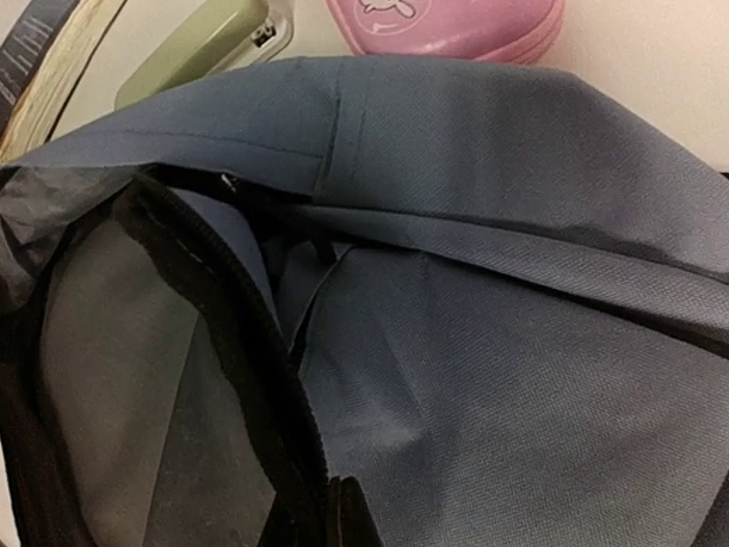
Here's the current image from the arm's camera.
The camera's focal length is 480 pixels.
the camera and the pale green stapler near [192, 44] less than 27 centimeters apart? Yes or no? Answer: yes
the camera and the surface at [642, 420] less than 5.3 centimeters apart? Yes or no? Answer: no
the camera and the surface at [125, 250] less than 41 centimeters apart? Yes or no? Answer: yes
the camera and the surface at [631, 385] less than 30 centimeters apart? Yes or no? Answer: yes
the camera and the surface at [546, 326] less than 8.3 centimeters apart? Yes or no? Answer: no
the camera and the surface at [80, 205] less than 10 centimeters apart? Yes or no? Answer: no
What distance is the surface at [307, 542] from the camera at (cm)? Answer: 7.1 centimeters
